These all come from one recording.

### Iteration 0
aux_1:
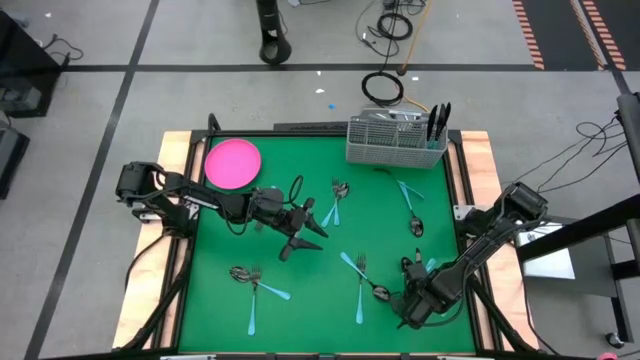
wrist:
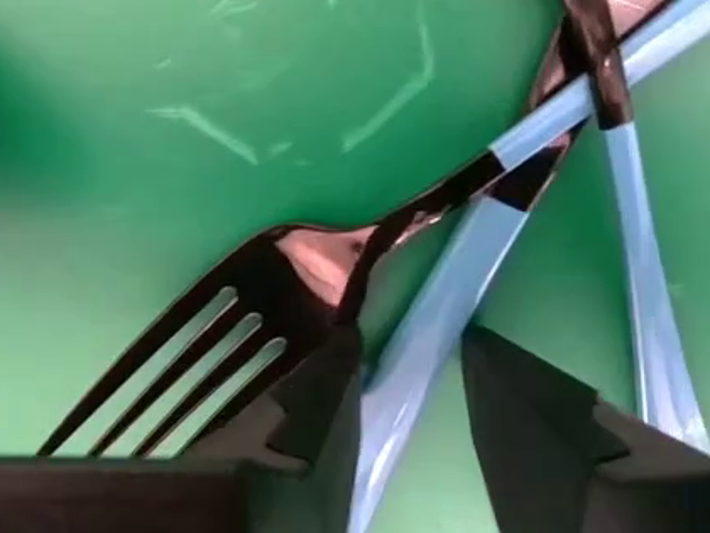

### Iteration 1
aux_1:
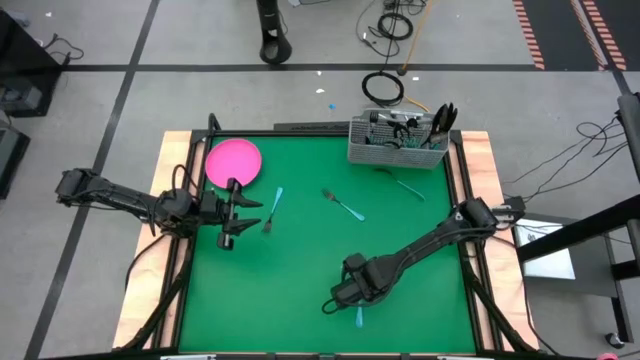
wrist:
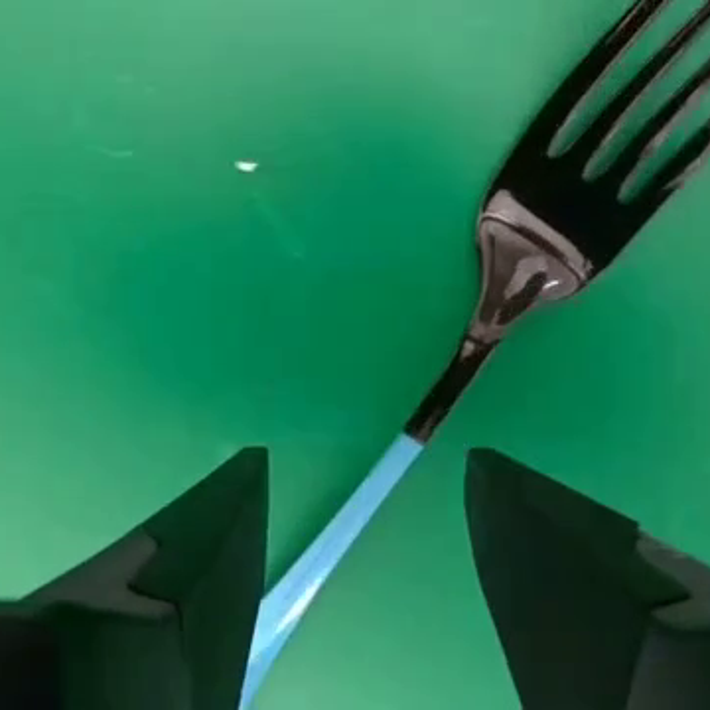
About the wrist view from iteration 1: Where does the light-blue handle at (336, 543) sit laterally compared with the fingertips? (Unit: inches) 0.2 inches left to line up with the light-blue handle at (336, 543).
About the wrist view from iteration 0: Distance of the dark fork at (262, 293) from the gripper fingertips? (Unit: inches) The dark fork at (262, 293) is 1.3 inches away.
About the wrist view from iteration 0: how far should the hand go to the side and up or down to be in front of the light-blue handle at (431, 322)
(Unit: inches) Shift it 0.0 inches right and 0.4 inches up.
